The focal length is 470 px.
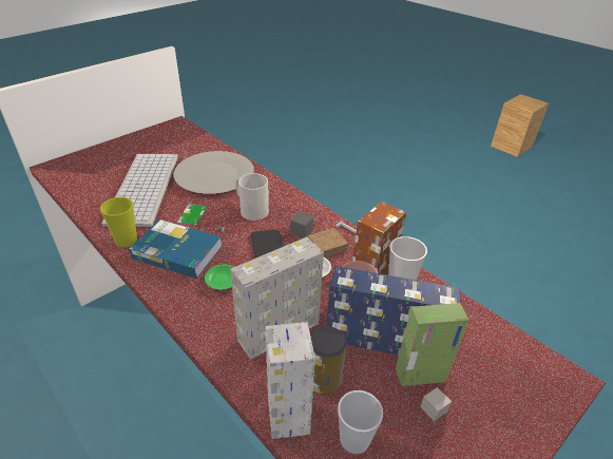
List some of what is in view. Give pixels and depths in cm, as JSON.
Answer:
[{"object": "box", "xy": [379, 306], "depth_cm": 86.7}, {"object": "cup", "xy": [121, 222], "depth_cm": 110.6}]

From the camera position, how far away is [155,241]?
1137 mm

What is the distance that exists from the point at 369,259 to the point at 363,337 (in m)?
0.18

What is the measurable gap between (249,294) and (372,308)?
232 millimetres

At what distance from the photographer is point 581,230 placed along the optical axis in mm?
2309

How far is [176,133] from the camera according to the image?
1.63m

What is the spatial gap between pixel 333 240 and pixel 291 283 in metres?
0.33

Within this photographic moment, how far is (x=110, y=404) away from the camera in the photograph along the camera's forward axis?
4.961ft

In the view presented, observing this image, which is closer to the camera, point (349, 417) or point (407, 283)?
point (349, 417)

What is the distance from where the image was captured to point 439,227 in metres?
2.30

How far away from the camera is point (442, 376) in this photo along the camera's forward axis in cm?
88.2

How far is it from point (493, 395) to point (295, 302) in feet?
1.31

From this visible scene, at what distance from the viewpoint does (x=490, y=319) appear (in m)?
1.02

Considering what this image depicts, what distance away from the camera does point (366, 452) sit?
78.6 centimetres

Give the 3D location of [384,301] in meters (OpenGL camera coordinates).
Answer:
(0.140, -0.129, -0.856)

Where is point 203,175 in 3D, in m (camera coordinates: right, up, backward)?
(-0.313, 0.162, -1.421)
